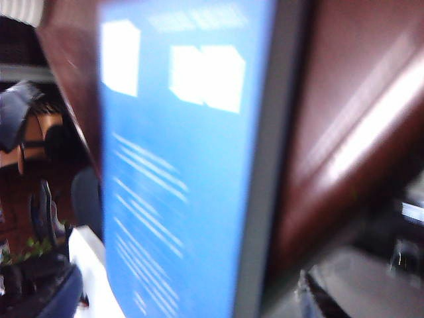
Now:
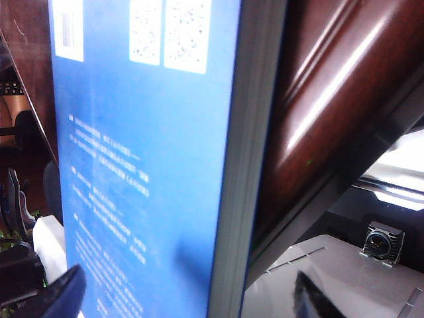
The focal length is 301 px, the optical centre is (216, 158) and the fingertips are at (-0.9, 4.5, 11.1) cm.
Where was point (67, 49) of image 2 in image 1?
[121, 85]
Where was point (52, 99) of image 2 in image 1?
[96, 119]
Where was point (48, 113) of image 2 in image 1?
[91, 131]
